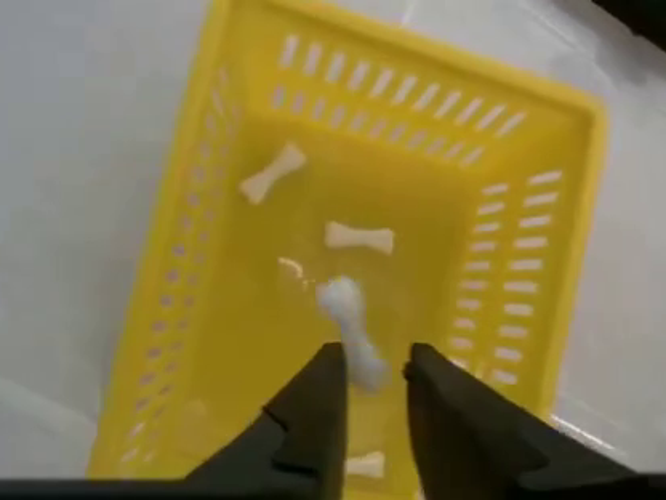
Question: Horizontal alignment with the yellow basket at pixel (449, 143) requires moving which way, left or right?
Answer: Right.

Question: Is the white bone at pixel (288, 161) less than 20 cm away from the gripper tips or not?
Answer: Yes.

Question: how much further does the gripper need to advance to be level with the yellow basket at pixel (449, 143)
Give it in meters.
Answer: About 0.087 m.

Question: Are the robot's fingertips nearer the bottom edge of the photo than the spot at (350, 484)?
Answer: No.

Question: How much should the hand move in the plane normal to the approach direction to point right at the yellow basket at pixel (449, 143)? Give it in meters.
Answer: Right: 0.027 m, up: 0.038 m.

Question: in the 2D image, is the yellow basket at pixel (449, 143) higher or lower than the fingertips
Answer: Higher.

